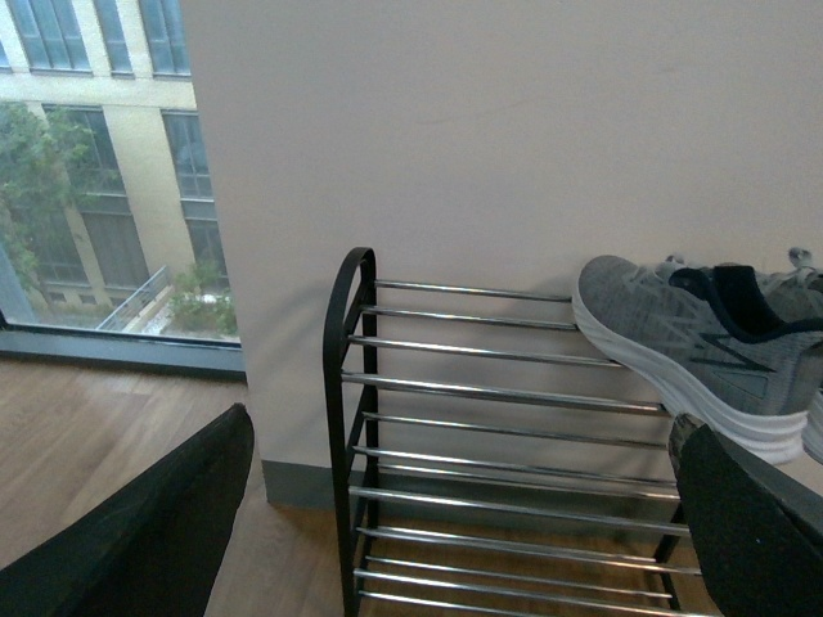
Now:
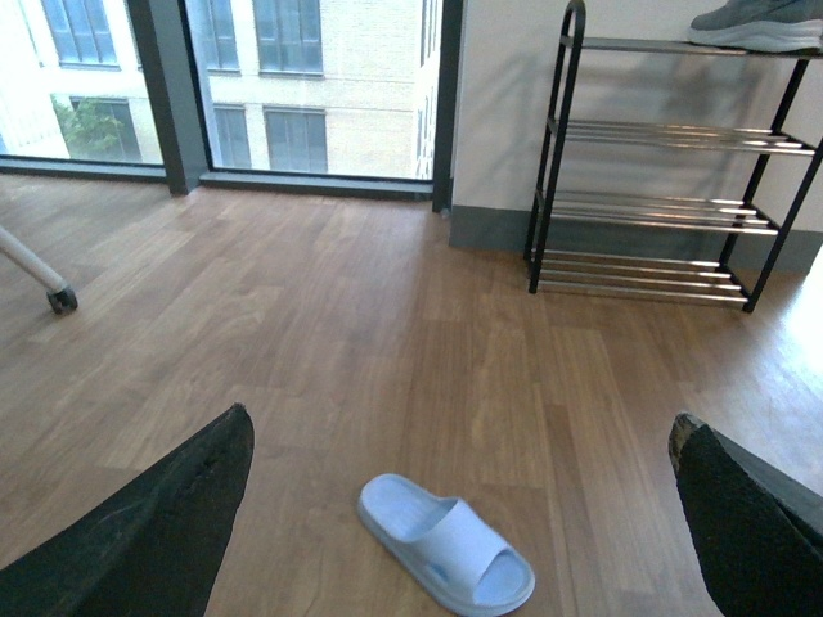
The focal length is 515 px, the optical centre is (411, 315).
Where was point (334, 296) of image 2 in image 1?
hidden
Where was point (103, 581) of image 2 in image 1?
on the gripper
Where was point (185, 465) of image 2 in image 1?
on the gripper
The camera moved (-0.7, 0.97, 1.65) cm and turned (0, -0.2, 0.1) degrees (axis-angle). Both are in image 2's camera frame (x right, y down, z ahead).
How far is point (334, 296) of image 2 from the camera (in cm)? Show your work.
In image 1: hidden, so can't triangulate
Estimated depth ~ 116.6 cm
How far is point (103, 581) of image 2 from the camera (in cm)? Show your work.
In image 1: it moves with the camera, so can't triangulate
Estimated depth ~ 6.1 cm
